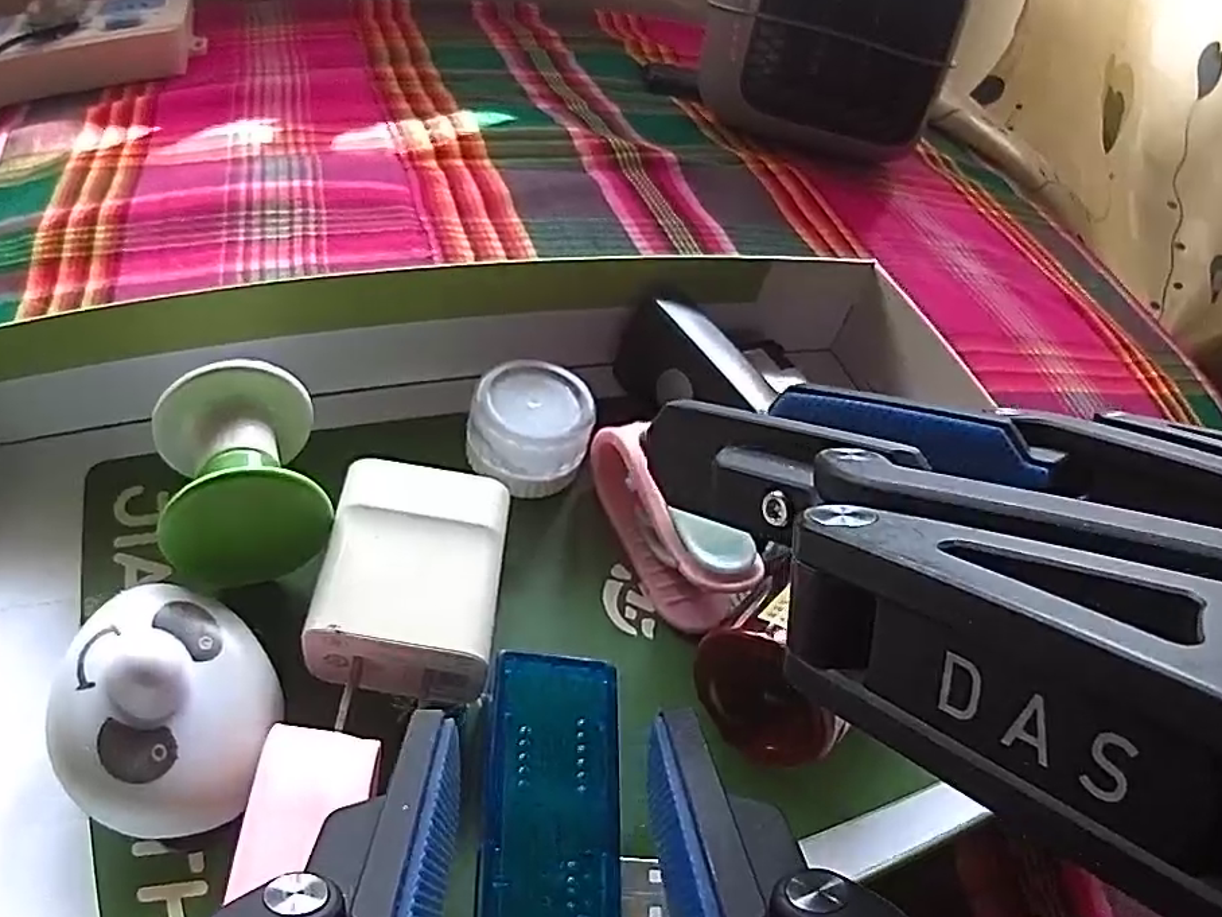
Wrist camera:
If the robot picked up the green-rimmed box located at (35, 489), would it need to carry it left or right to reach the white adapter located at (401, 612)? -> right
Would the white adapter be too wide for fingers opened to 6cm? Yes or no? -> No
